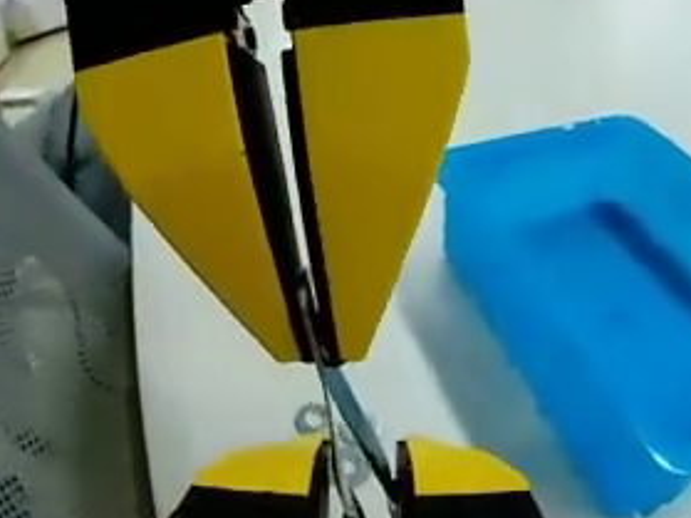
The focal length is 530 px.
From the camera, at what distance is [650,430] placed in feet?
0.387

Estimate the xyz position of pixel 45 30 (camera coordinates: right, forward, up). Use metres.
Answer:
(-2.573, 3.602, 1.830)

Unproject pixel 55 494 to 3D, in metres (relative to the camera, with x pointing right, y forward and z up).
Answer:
(-0.116, 0.174, -0.099)

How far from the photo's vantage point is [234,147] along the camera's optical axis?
5.9 centimetres

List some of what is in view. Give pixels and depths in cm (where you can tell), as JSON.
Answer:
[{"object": "blue container", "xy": [652, 293], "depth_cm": 21.5}, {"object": "tweezers", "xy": [345, 434]}]

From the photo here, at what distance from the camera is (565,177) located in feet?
0.816

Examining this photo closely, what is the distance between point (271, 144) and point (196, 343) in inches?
6.90

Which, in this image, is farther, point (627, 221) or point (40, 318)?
point (627, 221)

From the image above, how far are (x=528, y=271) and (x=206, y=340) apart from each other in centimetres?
13.8

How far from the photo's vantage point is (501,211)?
0.248 meters

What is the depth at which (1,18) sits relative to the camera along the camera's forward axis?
130.62 inches

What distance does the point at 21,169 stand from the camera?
0.736ft

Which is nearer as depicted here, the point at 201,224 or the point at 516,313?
the point at 201,224

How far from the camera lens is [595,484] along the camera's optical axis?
152 mm

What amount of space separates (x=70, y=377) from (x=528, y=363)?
19.2cm

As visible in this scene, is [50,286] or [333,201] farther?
[50,286]

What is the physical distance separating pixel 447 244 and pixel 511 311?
0.064 metres

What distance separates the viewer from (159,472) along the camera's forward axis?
176 mm
